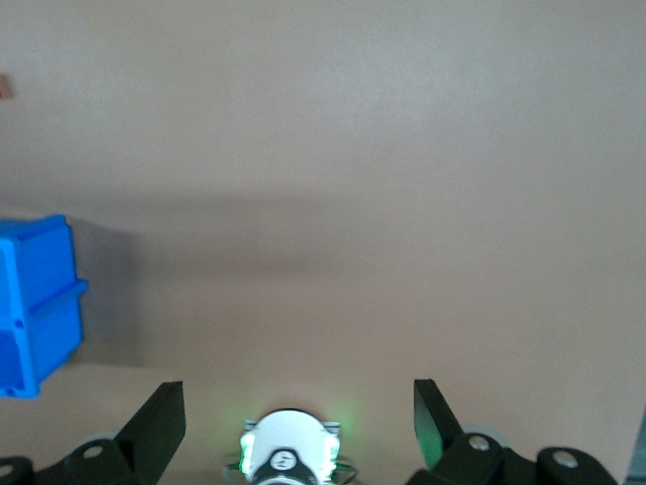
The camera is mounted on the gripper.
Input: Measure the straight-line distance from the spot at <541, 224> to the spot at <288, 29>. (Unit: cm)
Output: 50.5 cm
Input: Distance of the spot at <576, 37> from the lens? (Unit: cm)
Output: 56.4 cm
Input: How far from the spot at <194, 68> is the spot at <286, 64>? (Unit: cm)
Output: 14.0 cm
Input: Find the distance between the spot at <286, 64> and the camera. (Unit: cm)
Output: 58.4 cm
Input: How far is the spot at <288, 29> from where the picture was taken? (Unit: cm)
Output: 57.1 cm
